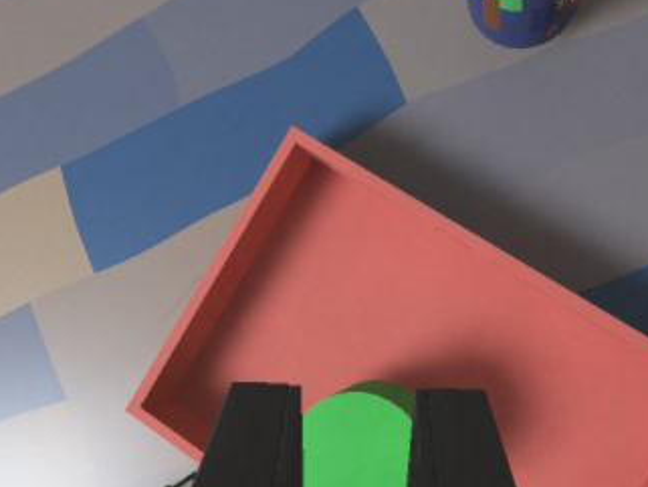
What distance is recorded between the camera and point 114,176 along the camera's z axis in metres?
0.40

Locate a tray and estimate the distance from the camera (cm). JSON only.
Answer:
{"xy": [439, 320], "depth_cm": 34.2}

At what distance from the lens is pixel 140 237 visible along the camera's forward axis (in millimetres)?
388

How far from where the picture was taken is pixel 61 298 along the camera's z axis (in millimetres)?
396

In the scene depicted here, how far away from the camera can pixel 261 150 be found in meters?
0.38

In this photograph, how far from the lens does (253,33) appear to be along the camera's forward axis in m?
0.38

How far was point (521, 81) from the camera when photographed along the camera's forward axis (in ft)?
1.14

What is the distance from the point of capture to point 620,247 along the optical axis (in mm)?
328

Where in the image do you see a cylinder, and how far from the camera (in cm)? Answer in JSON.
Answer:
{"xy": [358, 457], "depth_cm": 29.3}

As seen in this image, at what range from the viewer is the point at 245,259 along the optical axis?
14.11 inches

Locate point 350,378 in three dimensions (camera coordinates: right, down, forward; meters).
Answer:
(0.013, 0.068, 0.350)
